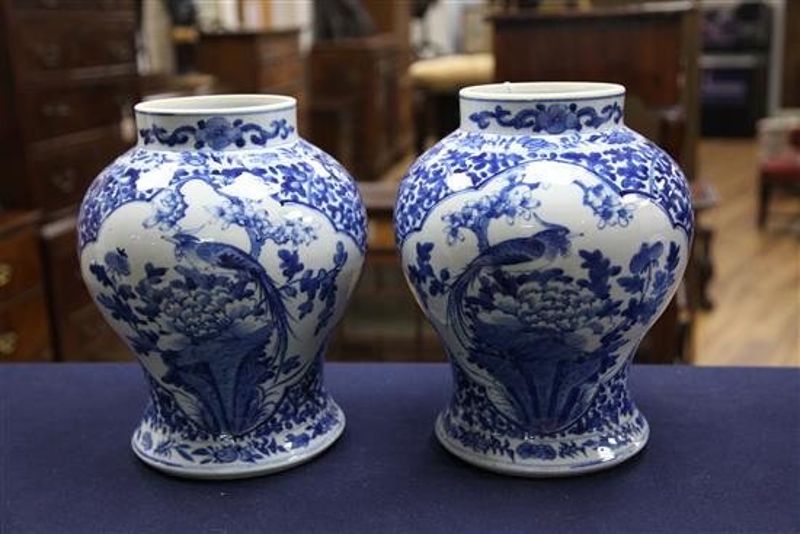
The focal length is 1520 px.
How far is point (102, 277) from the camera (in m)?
1.306
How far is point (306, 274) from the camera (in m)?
1.308
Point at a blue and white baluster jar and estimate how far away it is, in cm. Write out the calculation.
Pixel: (543, 269)
Opposite edges: (540, 473), (546, 83)
Size in pixels = √((546 - 540)² + (473 - 83)²) = 390 px
Physical size ≈ 33.0 cm
Distance from the camera = focal length · physical size / size in pixels = 1520 · 33.0 / 390 = 128.6 cm
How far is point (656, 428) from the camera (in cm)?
144.7
